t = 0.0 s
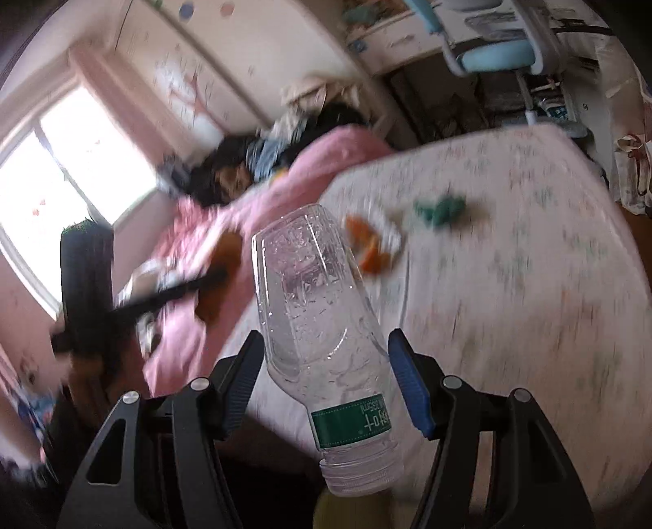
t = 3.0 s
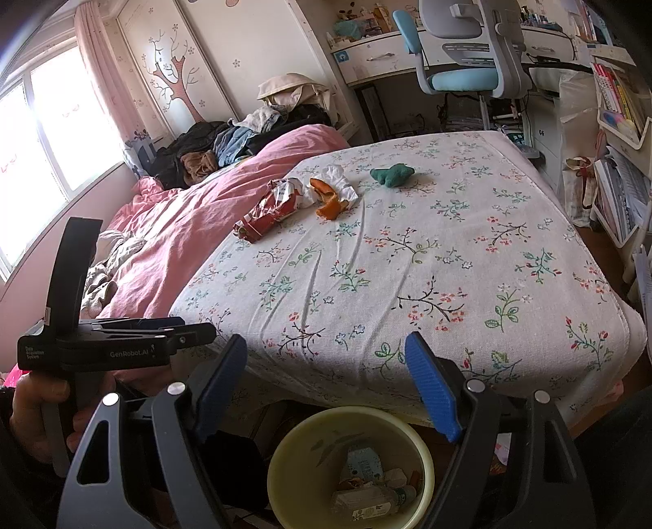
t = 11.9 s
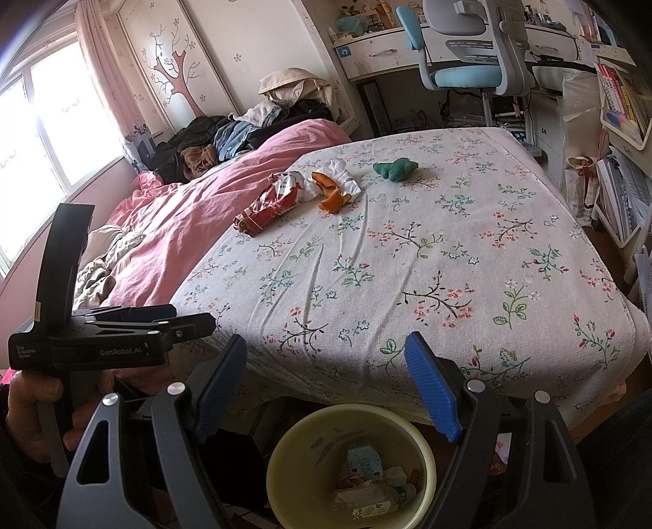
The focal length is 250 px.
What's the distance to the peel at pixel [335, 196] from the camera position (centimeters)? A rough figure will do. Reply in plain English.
Around 31 centimeters.

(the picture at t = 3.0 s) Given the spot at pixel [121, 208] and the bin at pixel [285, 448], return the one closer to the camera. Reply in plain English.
The bin at pixel [285, 448] is closest.

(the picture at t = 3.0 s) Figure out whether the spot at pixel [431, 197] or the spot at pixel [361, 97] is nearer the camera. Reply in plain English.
The spot at pixel [431, 197] is in front.

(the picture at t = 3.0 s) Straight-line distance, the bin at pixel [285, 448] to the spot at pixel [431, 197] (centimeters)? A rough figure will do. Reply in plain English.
About 38 centimeters apart.

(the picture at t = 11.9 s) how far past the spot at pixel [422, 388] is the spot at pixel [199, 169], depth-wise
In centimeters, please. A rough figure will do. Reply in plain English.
I'd say 96 centimeters.

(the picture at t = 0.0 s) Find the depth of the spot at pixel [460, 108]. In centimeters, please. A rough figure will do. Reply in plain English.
Approximately 98 centimeters.

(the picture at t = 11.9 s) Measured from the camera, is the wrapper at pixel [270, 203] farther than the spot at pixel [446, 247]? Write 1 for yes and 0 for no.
1

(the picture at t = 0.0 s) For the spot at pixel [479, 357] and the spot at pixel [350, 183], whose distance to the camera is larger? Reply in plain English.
the spot at pixel [350, 183]

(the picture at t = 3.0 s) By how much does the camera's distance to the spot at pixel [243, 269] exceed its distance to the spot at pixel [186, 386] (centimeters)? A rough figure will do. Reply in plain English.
24 centimeters more distance.

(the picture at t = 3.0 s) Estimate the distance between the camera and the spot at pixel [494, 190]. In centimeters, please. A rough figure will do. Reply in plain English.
Estimated at 24 centimeters.

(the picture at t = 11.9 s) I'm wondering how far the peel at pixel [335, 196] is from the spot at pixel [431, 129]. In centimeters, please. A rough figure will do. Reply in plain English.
I get 126 centimeters.

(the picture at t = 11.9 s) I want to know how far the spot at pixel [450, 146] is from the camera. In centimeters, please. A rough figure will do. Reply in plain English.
It's 35 centimeters away.

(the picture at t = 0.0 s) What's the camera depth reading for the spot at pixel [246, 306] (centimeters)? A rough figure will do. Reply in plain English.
Looks like 40 centimeters.

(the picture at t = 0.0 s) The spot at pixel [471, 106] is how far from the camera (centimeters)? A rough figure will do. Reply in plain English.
I'd say 96 centimeters.

